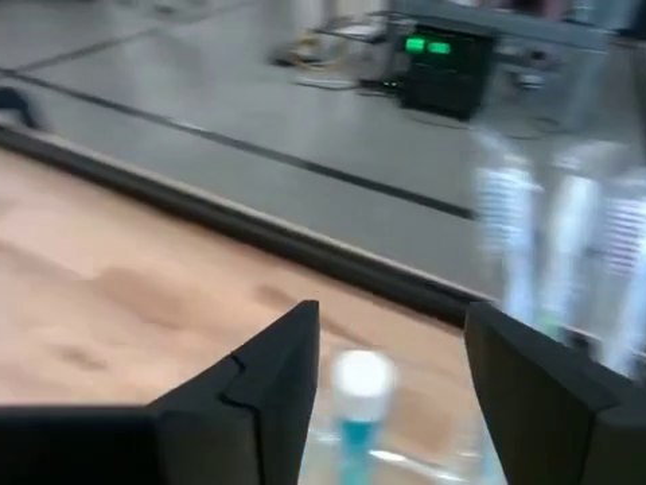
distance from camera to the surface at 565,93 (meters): 2.911
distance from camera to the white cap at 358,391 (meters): 0.174
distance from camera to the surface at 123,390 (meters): 0.277
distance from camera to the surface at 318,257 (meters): 0.358
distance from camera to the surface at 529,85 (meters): 3.041
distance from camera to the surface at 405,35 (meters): 2.608
